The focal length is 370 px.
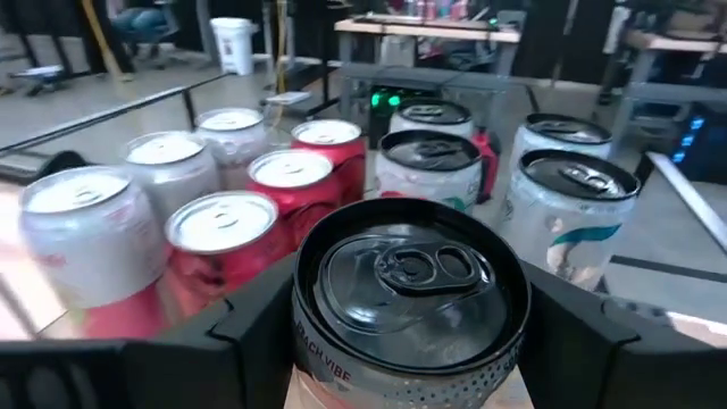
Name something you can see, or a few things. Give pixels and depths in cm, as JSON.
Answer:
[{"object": "tall silver can", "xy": [408, 298], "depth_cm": 8.8}]

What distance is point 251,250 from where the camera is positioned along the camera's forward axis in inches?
7.13

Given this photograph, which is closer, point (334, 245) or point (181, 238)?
point (334, 245)

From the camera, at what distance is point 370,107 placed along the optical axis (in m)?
2.741

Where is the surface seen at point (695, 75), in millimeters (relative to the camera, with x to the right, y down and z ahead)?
(2011, -800, 2242)

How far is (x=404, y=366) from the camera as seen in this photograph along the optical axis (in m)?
0.079

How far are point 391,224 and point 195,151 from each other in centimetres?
21.3

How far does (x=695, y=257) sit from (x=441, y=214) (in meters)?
2.301

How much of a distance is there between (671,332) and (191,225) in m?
0.188

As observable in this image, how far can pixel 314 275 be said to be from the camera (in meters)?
0.096

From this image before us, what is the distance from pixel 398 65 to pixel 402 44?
152 millimetres

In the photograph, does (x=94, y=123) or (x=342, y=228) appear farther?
(x=94, y=123)

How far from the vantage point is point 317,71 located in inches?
146.82

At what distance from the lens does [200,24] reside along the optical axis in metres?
4.214

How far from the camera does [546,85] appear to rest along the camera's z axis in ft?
13.875

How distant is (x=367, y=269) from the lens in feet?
0.312

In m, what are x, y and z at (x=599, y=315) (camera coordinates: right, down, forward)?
(0.043, 0.020, 0.068)
